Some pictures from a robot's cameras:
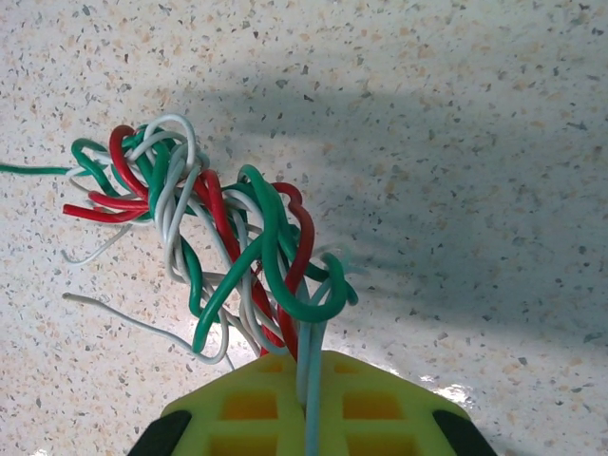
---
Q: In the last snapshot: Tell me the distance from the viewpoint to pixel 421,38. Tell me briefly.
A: About 4.8 inches from the camera.
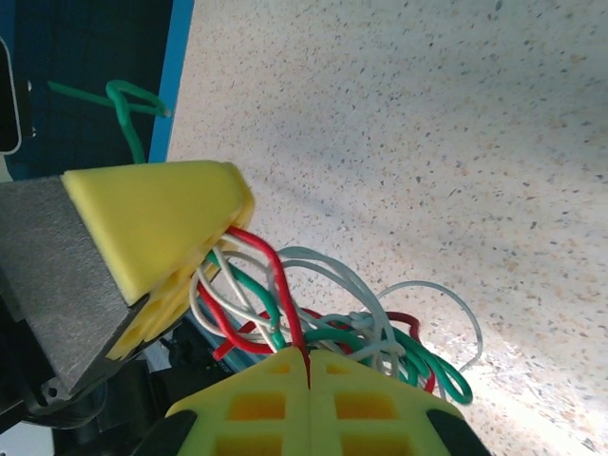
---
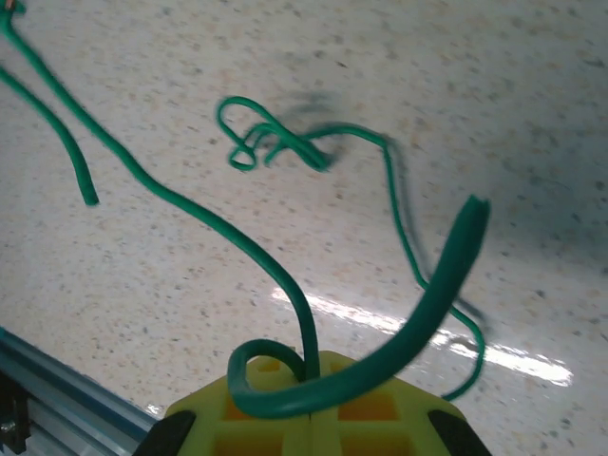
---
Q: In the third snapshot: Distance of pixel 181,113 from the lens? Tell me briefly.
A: That's 7.9 inches.
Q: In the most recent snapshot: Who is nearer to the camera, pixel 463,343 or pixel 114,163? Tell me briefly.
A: That would be pixel 463,343.
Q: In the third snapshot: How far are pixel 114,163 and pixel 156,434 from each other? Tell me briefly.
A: approx 8.5 inches
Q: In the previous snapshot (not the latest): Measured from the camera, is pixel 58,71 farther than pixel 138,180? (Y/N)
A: Y
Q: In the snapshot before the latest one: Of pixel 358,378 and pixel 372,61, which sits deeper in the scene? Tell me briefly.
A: Pixel 372,61.
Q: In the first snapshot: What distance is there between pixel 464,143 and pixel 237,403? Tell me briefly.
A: Looks like 4.0 inches.
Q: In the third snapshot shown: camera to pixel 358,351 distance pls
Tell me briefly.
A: The depth is 6.6 inches.
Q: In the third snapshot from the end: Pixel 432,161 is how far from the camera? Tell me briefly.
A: It's 4.9 inches away.
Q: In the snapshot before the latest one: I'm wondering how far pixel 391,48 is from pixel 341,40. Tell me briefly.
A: Approximately 2.0 inches.
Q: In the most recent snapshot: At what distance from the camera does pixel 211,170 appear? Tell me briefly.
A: It's about 7.7 inches away.
